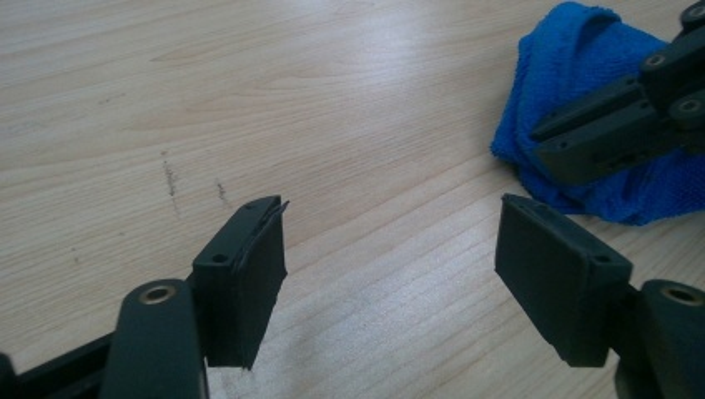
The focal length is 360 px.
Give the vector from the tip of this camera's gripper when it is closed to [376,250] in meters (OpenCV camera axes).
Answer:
(0.000, 0.014, 0.040)

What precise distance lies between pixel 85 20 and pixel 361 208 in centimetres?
24.0

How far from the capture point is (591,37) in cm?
15.4

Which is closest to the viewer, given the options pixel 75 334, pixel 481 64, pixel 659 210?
pixel 75 334

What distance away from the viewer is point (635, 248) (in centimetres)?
15.7

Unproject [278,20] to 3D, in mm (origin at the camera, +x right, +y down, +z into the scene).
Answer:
(-52, -124, 250)

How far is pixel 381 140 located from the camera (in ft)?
0.619

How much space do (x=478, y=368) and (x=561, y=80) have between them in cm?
12.0

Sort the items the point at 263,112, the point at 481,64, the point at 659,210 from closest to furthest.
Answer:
1. the point at 659,210
2. the point at 263,112
3. the point at 481,64

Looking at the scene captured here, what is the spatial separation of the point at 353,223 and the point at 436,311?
51 millimetres

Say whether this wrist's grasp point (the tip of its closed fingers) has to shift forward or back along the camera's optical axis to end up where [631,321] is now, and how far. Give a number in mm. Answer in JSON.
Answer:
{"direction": "back", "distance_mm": 51}

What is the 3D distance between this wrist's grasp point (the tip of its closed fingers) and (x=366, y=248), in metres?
0.043

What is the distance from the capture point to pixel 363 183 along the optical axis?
173 mm

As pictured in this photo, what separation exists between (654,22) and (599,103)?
0.193 meters

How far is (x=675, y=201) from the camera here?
0.151 m

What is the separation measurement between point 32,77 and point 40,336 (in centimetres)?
16.4

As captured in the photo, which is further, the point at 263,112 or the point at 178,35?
the point at 178,35

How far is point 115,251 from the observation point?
0.151 m

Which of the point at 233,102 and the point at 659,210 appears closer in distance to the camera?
the point at 659,210

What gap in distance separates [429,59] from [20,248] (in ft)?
0.759

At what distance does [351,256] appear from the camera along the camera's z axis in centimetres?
15.2

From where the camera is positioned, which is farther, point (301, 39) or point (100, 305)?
point (301, 39)

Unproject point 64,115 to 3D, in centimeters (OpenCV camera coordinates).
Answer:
(-15.7, -4.6, 19.5)

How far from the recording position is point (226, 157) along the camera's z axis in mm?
180

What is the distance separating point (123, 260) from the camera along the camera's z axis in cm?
14.9

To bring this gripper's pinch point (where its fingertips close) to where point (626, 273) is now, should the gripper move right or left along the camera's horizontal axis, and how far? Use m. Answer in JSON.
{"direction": "right", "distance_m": 0.039}

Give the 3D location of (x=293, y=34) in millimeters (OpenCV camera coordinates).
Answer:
(-40, -111, 241)
